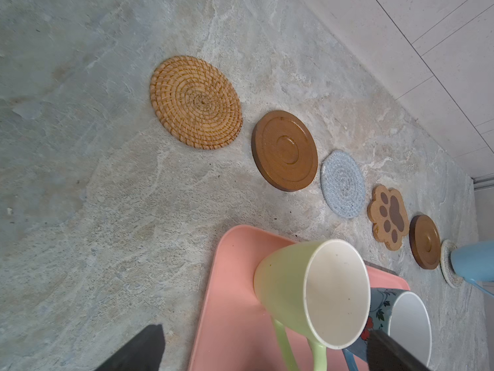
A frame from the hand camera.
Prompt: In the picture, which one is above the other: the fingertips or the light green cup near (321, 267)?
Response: The light green cup near (321, 267).

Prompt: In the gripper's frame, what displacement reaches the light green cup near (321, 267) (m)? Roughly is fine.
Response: 0.06 m right, 0.07 m down, 0.12 m forward.

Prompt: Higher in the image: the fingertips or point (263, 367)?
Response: The fingertips.

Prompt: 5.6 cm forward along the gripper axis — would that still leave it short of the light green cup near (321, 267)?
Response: Yes.

